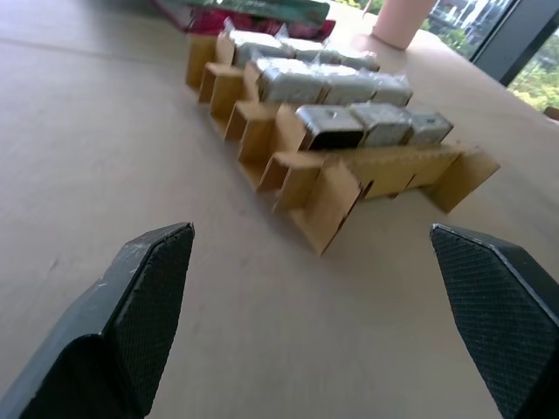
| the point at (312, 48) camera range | 27 cm |
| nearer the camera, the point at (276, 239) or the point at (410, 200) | the point at (276, 239) |
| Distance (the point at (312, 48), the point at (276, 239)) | 17 cm |
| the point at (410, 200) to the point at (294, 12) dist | 26 cm |
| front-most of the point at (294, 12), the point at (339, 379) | the point at (339, 379) |
